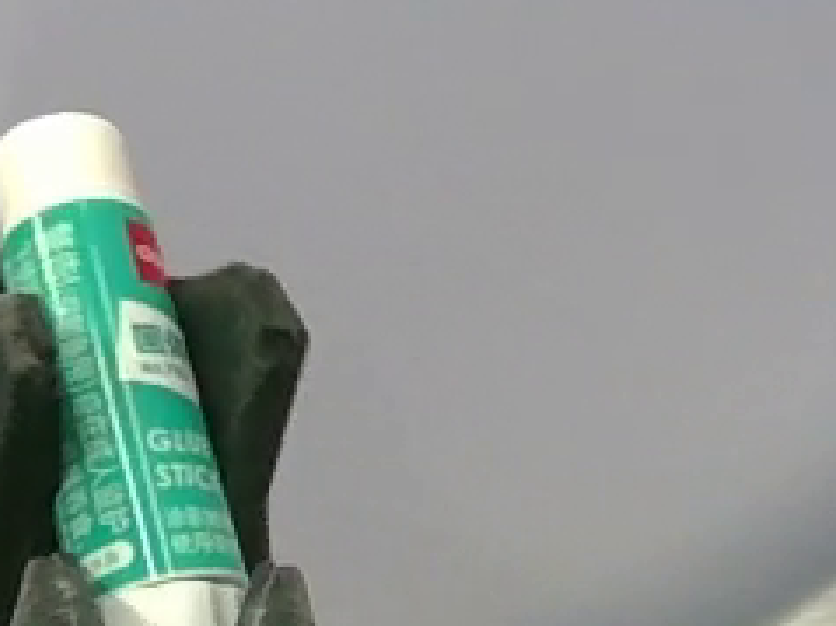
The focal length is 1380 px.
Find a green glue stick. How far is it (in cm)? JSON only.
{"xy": [145, 515], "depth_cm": 14.1}
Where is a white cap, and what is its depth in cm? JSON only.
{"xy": [50, 159], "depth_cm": 16.3}
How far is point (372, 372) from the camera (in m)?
0.706
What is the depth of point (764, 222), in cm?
74.9
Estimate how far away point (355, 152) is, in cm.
66.9
